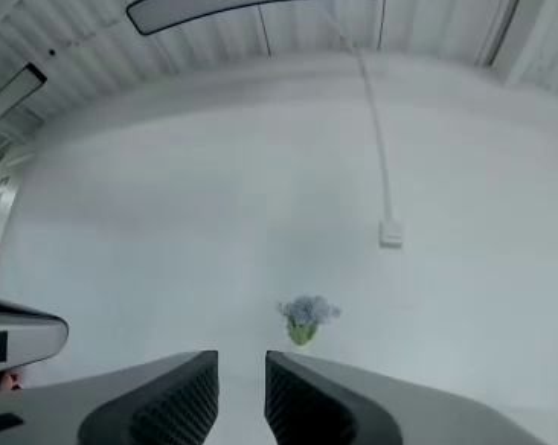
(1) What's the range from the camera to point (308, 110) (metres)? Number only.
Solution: 1.198
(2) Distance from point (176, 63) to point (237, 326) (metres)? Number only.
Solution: 1.894
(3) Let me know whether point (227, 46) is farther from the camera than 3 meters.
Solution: No.
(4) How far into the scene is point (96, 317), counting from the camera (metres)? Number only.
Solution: 0.894
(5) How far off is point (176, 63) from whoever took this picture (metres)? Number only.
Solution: 1.500
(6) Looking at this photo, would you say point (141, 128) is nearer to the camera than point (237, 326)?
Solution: No.
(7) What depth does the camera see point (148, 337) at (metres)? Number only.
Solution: 0.838
